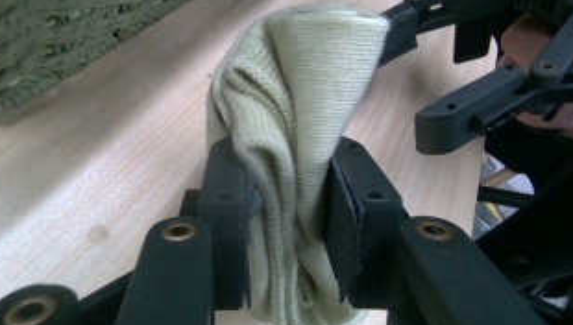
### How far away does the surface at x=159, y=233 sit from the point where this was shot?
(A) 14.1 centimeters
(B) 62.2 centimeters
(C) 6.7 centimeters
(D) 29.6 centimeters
(C)

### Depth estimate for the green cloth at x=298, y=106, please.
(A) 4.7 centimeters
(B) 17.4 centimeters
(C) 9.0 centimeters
(C)

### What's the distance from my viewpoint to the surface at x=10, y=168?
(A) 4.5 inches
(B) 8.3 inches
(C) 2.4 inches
(A)

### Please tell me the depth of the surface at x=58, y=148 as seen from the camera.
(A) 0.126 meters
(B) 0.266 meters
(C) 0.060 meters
(A)

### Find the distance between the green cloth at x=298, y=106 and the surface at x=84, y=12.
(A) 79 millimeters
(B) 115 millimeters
(A)

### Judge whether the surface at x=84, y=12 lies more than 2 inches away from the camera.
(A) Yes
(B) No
(A)

